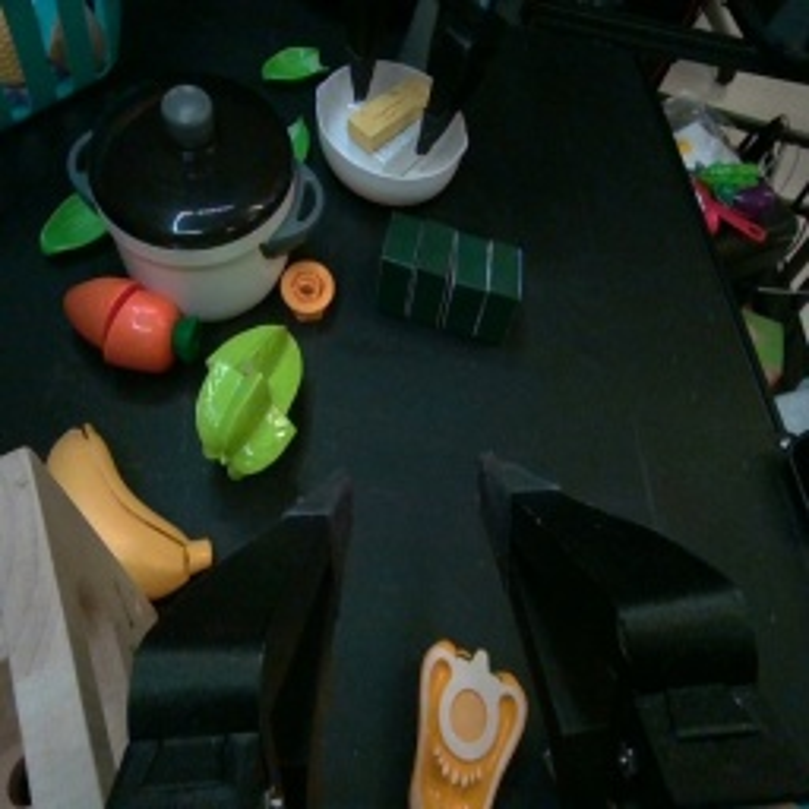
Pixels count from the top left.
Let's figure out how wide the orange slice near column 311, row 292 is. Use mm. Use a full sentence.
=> The orange slice near column 311, row 292 is roughly 36 millimeters across.
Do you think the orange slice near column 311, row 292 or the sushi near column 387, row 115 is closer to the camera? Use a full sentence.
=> Between the orange slice near column 311, row 292 and the sushi near column 387, row 115, the one more in the foreground is the orange slice.
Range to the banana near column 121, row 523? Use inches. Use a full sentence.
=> Seen from the camera, the banana near column 121, row 523 lies at a depth of 9.4 inches.
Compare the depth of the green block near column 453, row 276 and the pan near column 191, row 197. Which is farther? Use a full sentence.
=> Between the green block near column 453, row 276 and the pan near column 191, row 197, the one lying at greater depth is the green block.
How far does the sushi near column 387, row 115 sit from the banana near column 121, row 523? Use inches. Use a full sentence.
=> From the banana near column 121, row 523 to the sushi near column 387, row 115 it is 11.7 inches.
